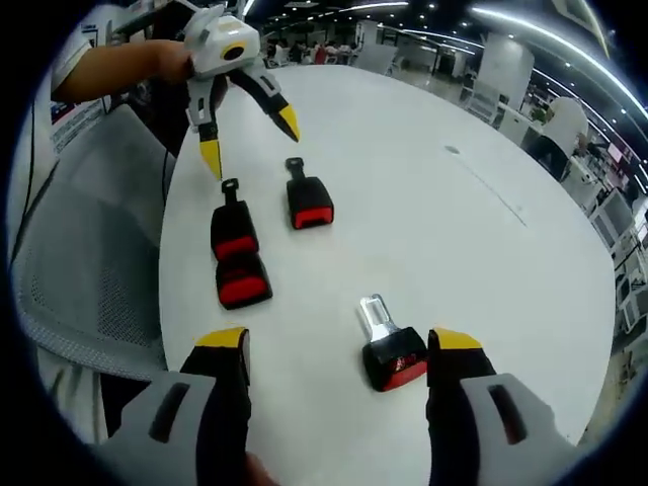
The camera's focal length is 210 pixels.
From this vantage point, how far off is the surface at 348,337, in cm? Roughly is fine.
19
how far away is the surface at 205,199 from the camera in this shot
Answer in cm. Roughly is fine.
29
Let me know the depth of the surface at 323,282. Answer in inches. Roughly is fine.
9
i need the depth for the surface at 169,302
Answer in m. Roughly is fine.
0.19
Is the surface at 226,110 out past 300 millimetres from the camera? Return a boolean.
true
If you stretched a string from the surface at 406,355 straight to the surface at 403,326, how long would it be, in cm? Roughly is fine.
5
